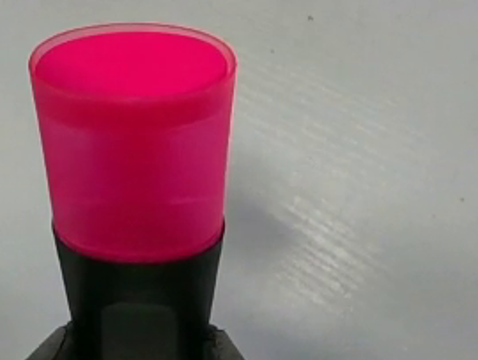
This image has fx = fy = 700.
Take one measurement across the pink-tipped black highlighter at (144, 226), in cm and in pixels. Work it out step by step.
True size ≈ 2.8 cm
Opposite edges: (53, 226), (222, 226)
Size in pixels = 222 - 53 = 169 px
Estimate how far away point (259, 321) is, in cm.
31.6
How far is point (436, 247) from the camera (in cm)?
29.8
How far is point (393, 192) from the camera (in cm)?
30.6
